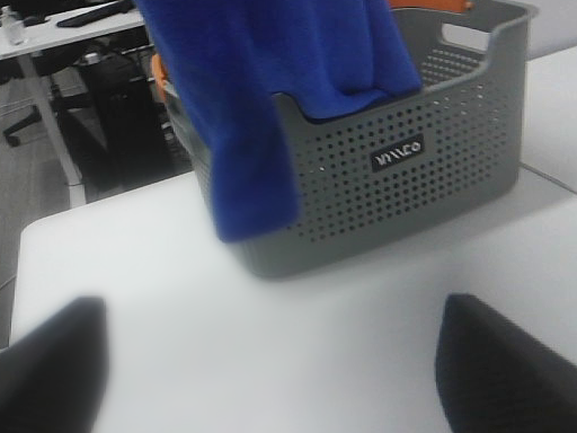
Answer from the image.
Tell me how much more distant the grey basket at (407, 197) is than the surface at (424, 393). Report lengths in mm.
113
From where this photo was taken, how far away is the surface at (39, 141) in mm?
2260
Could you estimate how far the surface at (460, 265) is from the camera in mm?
423
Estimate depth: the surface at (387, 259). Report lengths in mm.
438
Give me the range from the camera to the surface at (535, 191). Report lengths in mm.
472
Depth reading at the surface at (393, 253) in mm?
442
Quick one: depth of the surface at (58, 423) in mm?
96
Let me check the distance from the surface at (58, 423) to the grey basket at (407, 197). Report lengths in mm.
392
